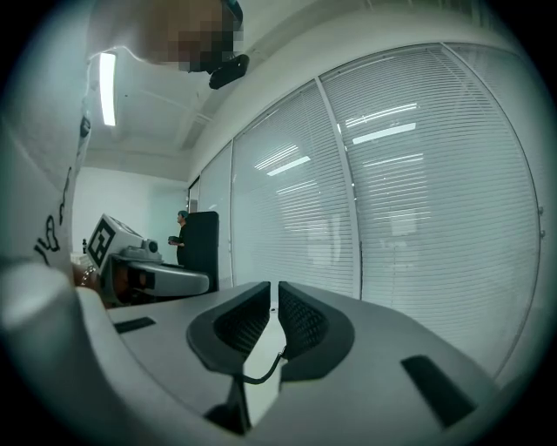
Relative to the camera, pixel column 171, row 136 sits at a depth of 214.1 cm.
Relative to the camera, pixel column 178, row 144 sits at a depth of 238.6 cm.
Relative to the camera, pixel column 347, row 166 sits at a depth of 56.1 cm.
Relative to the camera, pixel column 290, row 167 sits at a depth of 82.1 cm.
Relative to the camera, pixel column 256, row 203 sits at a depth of 101.4 cm.
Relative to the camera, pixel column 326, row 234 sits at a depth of 65.2 cm.
